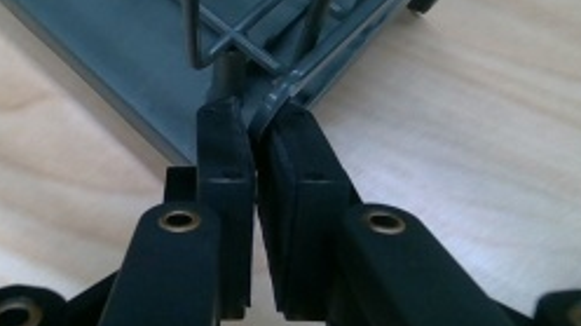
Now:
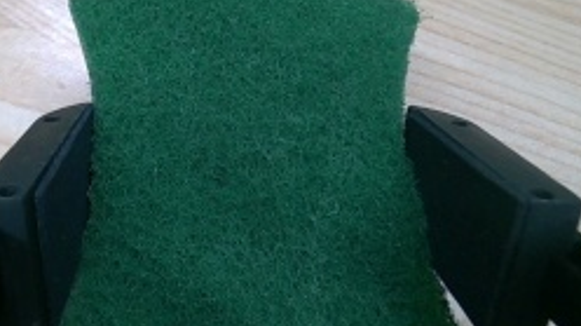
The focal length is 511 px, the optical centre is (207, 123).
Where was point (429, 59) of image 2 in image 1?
out of view
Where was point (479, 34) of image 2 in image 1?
out of view
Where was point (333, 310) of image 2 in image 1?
out of view
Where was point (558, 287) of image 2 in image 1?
on the gripper
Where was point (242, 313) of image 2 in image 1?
out of view
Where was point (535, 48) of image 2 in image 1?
out of view
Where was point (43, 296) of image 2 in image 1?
on the gripper
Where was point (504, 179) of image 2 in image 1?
on the gripper
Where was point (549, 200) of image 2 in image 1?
on the gripper
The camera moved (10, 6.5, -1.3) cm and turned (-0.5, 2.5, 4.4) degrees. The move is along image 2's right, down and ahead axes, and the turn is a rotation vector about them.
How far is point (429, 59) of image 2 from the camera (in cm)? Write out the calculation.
In image 1: out of view, so can't triangulate
Depth ~ 14.2 cm
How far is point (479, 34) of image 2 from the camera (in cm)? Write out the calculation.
In image 1: out of view, so can't triangulate
Depth ~ 14.6 cm
